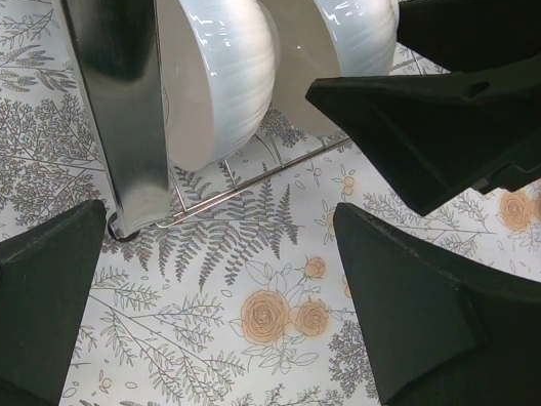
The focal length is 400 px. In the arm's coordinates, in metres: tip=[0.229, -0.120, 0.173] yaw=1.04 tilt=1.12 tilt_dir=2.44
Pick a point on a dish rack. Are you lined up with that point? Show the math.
Dish rack: at (152, 191)
Spot straight below the gripper: (149, 230)
Gap right in the picture ≈ -0.025 m
Gap up in the picture ≈ 0.006 m
Picture right, in the arm's axes = (cos(yaw), sin(yaw)) = (cos(1.04), sin(1.04)) = (0.506, 0.862)
Picture up, in the arm's axes = (-sin(yaw), cos(yaw)) = (-0.862, 0.506)
Move = gap right · picture right + gap up · picture up = -0.025 · (0.506, 0.862) + 0.006 · (-0.862, 0.506) = (-0.018, -0.019) m
Target = tip + move = (0.229, -0.120) + (-0.018, -0.019) = (0.211, -0.139) m
Length of the move = √((-0.018)² + (-0.019)²) = 0.026 m
Lined up (within 0.02 m)? 0.026 ≥ 0.02, so no
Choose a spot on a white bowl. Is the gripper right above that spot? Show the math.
White bowl: at (217, 65)
Spot straight below the gripper: (149, 230)
Gap right in the picture ≈ 0.001 m
Gap up in the picture ≈ 0.062 m
Picture right, in the arm's axes = (cos(yaw), sin(yaw)) = (cos(1.04), sin(1.04)) = (0.506, 0.862)
Picture up, in the arm's axes = (-sin(yaw), cos(yaw)) = (-0.862, 0.506)
Move = gap right · picture right + gap up · picture up = 0.001 · (0.506, 0.862) + 0.062 · (-0.862, 0.506) = (-0.053, 0.032) m
Target = tip + move = (0.229, -0.120) + (-0.053, 0.032) = (0.176, -0.088) m
Length of the move = √((-0.053)² + 0.032²) = 0.062 m
Lined up (within 0.02 m)? 0.062 ≥ 0.02, so no
